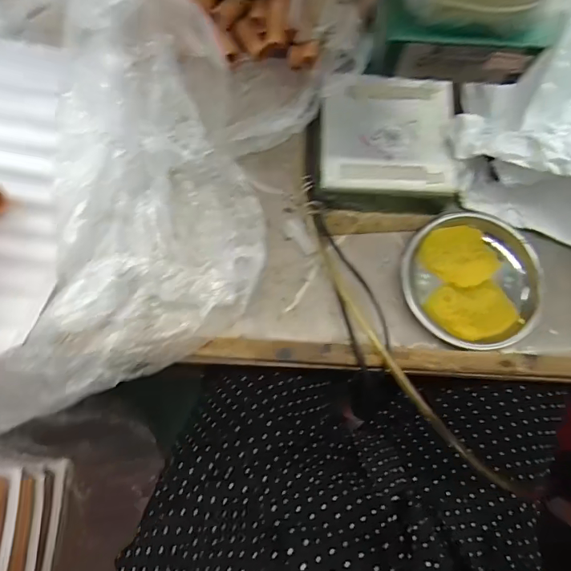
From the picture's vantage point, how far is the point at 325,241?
0.438m

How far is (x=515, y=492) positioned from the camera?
467 millimetres

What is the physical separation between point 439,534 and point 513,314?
20.4 cm

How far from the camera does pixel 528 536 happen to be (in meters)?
0.449

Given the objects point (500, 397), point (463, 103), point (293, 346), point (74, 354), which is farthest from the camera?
point (500, 397)

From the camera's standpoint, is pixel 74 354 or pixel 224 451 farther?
pixel 224 451

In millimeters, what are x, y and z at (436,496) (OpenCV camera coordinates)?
(145, 202, 436)

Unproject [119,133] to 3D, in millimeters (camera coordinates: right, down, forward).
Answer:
(-142, -130, 389)

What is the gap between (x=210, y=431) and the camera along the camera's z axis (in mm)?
482

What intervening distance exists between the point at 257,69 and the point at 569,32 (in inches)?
11.55

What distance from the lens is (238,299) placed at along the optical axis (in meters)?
0.405

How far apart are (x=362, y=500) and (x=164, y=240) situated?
280 millimetres

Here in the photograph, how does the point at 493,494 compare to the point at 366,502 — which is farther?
the point at 493,494

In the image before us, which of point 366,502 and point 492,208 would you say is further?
point 492,208

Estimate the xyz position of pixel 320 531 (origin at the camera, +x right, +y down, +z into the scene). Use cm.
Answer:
(2.5, 17.9, 33.2)

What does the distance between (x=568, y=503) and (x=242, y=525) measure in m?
0.880

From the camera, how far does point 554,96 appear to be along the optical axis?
0.404 m

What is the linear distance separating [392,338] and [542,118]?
0.240 m

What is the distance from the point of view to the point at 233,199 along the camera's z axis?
17.06 inches

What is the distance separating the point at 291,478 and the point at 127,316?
0.671 ft

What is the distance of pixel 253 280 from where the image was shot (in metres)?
0.410

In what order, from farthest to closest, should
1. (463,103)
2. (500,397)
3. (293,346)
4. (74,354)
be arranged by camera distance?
(500,397) → (463,103) → (293,346) → (74,354)

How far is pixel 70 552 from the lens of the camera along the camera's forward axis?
0.566 meters
